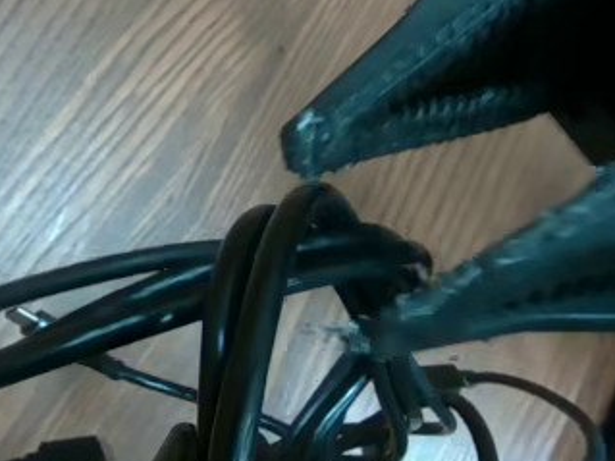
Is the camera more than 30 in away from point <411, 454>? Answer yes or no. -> no
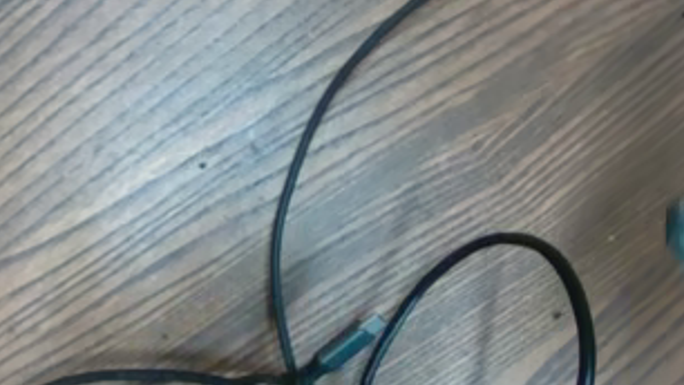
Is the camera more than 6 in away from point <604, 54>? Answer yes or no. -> yes
